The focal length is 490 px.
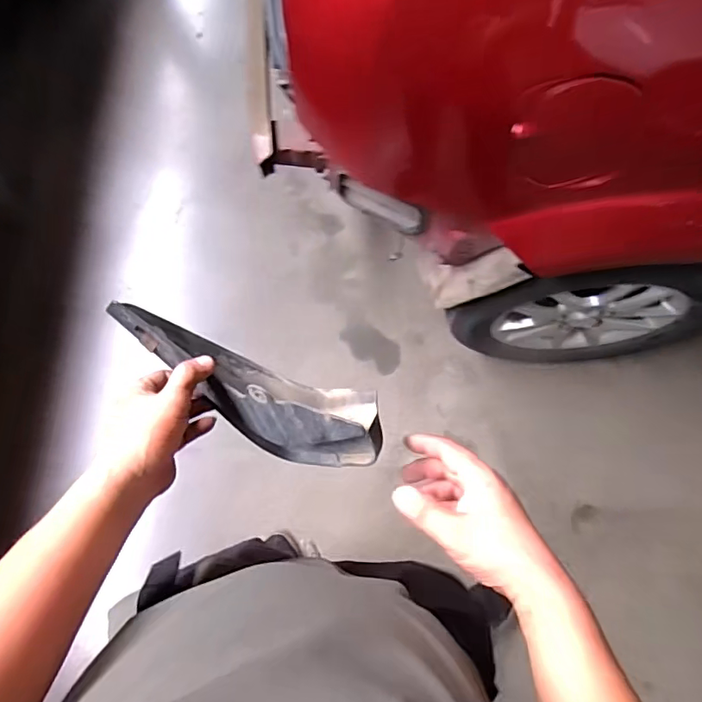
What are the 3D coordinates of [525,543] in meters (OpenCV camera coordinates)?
(0.137, 0.152, 0.389)

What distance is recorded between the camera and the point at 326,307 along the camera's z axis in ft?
5.208

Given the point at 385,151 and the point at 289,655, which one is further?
the point at 385,151

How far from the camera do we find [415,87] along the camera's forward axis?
937 millimetres

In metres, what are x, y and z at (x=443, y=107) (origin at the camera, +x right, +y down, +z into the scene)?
(0.180, -0.474, 0.963)

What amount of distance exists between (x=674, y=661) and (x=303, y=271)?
1.393 metres

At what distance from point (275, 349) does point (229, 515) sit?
0.513 m

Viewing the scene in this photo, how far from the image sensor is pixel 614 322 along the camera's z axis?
4.058ft

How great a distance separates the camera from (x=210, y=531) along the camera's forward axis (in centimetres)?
136.6

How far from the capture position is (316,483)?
1.378 m

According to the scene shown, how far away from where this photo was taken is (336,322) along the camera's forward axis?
5.209 feet

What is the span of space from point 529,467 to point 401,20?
1.081 meters

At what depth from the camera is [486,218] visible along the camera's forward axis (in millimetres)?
1102

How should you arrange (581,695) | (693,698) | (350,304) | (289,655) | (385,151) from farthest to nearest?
(350,304)
(693,698)
(385,151)
(581,695)
(289,655)

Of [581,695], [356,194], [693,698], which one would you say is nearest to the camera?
[581,695]

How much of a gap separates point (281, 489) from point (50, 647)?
1.046 m

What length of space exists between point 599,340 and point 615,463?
1.113 ft

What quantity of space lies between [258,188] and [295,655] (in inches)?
63.86

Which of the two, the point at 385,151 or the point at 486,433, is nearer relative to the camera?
the point at 385,151

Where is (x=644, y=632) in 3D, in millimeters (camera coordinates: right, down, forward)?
(701, 672, 1180)

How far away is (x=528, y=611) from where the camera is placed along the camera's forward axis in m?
0.374

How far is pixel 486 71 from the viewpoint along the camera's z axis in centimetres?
91.8

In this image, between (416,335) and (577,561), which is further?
(416,335)
